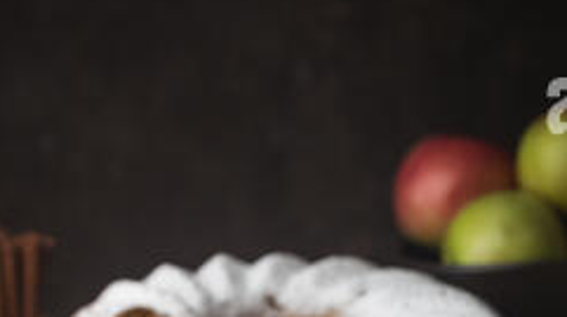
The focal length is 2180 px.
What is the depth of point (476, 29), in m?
1.606
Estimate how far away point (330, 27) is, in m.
1.583
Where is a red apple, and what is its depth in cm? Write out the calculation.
Position in the image: (445, 184)
Endpoints: (396, 217), (499, 146)
Size in pixels = sqrt((499 - 396)^2 + (217 - 146)^2) = 125 px
Actual size ≈ 7.3 cm
Distance from the camera = focal length * actual size / size in pixels = 2180 * 7.3 / 125 = 127.3 cm
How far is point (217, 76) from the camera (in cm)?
156.6
